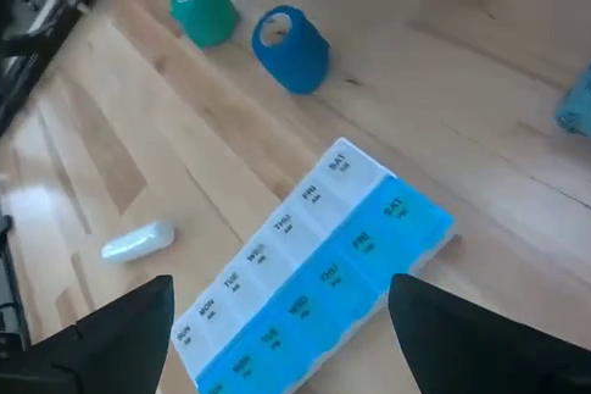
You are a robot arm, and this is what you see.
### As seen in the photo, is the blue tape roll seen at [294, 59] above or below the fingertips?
above

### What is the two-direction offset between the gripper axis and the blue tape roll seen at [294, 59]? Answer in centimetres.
2.6 cm to the right, 6.6 cm up

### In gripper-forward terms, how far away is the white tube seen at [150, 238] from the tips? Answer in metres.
0.227 m

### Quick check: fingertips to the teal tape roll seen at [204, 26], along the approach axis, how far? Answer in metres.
0.335 m

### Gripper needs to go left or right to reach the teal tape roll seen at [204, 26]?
left

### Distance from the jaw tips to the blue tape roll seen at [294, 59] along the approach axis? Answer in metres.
0.226 m

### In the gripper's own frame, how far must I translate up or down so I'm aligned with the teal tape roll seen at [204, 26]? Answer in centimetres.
10.0 cm up

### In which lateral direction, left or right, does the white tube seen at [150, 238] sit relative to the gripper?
left

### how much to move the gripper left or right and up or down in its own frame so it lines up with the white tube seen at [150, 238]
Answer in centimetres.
9.5 cm to the left, 8.1 cm down

